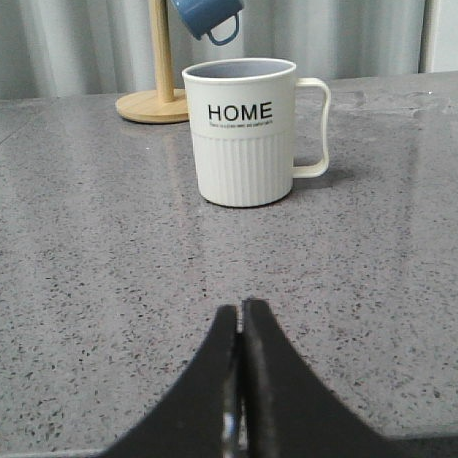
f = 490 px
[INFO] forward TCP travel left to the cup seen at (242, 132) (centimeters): 22.6
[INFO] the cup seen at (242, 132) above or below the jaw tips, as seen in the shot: above
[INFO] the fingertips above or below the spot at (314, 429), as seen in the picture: above
